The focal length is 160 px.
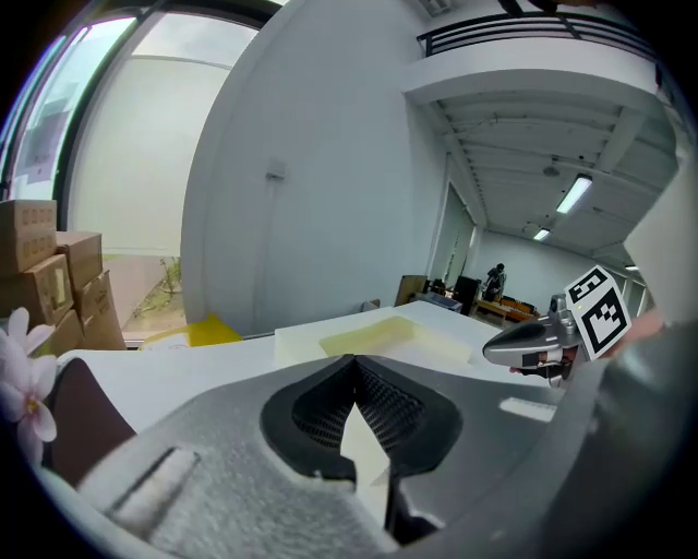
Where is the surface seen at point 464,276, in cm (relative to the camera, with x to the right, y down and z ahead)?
(207.4, 0.0, 265.7)

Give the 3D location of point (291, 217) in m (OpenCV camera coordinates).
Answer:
(-0.295, -0.299, 0.782)

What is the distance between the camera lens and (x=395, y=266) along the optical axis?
60.00 inches

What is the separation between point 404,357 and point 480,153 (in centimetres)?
290.6

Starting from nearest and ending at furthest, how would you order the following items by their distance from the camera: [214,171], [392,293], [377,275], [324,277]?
[214,171] < [324,277] < [377,275] < [392,293]

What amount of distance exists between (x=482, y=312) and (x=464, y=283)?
2645 mm

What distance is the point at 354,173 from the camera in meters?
0.94

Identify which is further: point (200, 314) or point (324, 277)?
point (324, 277)

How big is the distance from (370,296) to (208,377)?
1277 mm

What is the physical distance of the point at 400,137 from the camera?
1083 mm

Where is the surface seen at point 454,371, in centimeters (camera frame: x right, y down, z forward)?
(21.1, 19.3, 27.5)

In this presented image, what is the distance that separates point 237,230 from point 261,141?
1.389 ft

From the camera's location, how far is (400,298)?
175.0 centimetres

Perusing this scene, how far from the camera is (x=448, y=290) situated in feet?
9.45

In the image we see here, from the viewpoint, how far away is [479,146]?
1517mm

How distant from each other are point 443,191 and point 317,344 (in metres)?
2.34

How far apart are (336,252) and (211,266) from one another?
2.256 feet

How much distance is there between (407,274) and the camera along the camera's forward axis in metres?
1.74

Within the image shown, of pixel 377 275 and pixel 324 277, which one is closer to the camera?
pixel 324 277

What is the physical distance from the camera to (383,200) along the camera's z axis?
1.17 metres

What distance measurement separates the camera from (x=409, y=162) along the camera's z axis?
1.24 metres

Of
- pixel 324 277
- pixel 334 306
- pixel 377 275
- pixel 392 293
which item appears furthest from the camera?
pixel 392 293

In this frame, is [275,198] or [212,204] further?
[275,198]
